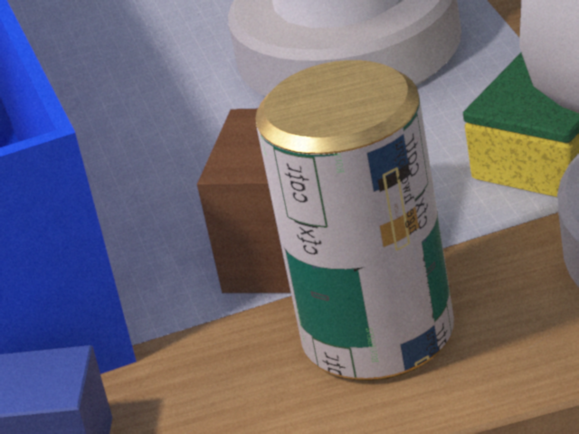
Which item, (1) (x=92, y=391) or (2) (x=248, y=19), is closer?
(1) (x=92, y=391)

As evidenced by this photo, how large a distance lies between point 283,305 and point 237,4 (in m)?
0.225

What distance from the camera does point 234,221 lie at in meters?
0.910

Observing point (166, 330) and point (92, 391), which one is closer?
point (92, 391)

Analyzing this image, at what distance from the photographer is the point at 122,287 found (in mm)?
954

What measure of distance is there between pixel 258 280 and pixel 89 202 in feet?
0.342

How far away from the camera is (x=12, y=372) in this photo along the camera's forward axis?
846 mm

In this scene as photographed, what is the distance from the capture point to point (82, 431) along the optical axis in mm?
826

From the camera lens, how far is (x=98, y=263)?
0.873 m

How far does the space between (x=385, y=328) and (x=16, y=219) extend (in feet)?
0.518

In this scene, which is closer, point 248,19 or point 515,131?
point 515,131

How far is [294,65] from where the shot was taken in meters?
1.039

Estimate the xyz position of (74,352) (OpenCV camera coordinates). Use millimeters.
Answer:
(-88, 56, 850)

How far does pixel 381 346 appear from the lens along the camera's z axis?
2.797 feet

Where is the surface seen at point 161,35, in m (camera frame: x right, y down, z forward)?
(-0.071, -0.101, 1.147)

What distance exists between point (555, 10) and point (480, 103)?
130 millimetres

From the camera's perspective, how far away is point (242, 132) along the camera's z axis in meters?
0.931
